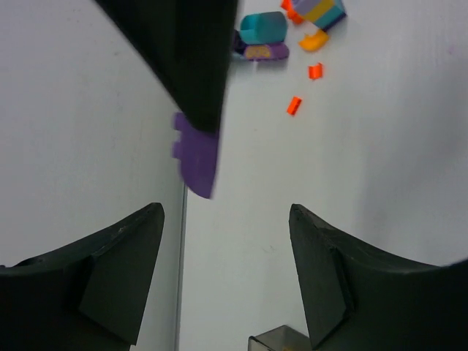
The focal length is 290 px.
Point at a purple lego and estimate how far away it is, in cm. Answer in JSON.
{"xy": [195, 149], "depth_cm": 14.5}
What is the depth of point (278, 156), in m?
0.409
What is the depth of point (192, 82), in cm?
12.3
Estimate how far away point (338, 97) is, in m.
0.342
